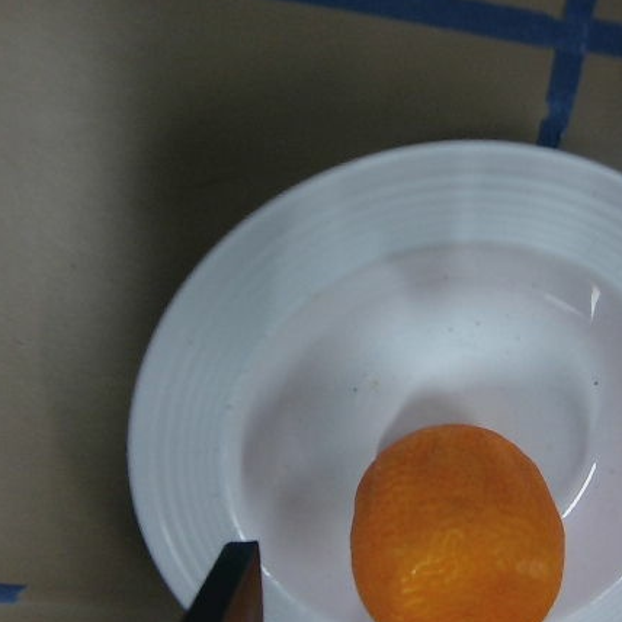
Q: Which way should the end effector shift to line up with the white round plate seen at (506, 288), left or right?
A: Right
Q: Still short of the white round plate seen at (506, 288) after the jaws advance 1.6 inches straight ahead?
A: Yes
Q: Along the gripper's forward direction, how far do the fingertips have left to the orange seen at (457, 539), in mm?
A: About 37 millimeters
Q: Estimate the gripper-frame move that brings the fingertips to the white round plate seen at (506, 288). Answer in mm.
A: Right by 21 millimeters; up by 59 millimeters; forward by 80 millimeters
